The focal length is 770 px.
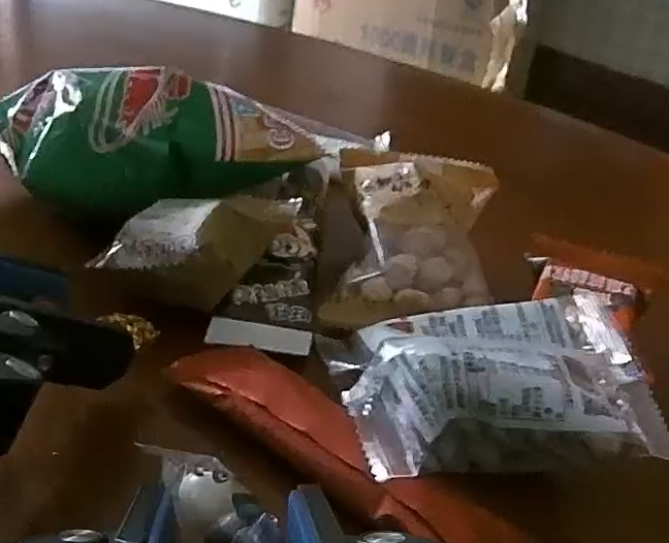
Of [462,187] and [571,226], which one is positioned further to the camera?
[571,226]

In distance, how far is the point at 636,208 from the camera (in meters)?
0.404

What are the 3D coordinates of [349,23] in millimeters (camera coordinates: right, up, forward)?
(41, 533, 1603)

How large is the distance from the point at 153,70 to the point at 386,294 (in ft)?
0.412

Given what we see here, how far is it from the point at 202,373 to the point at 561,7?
1721 mm

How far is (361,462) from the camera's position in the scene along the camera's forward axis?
0.653 ft

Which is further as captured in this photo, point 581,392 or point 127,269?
point 127,269

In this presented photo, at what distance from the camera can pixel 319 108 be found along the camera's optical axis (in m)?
0.456

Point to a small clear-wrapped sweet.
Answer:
[218, 510]

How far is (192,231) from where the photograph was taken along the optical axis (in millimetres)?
247

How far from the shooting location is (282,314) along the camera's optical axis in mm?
260

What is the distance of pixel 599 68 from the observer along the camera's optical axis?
172.7cm

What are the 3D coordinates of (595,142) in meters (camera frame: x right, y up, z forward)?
(0.169, 0.083, 0.475)

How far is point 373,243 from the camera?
0.282 metres

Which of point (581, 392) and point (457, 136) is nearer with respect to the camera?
point (581, 392)

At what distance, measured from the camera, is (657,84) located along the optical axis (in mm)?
1674

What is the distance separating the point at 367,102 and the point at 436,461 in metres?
0.310

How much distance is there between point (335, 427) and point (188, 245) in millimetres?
78
